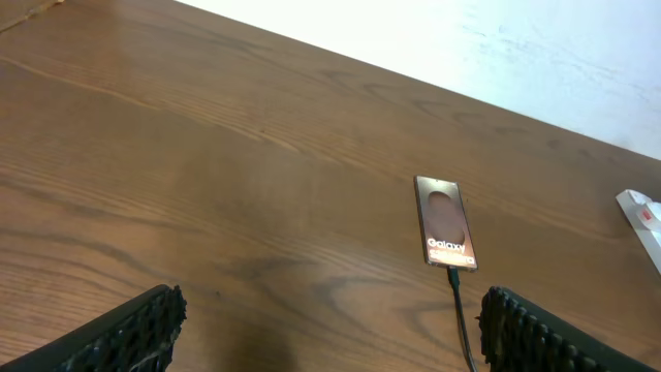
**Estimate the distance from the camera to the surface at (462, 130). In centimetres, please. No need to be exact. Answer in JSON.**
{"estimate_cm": 70}

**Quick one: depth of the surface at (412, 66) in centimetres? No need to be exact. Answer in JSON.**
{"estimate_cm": 77}

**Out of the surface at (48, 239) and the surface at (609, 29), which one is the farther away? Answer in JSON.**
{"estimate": "surface at (609, 29)"}

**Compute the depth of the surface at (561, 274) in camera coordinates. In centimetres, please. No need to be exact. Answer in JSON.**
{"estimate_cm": 52}

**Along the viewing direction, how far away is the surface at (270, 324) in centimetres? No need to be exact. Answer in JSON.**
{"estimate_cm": 36}

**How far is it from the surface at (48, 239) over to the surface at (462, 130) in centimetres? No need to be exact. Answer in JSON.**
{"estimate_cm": 70}

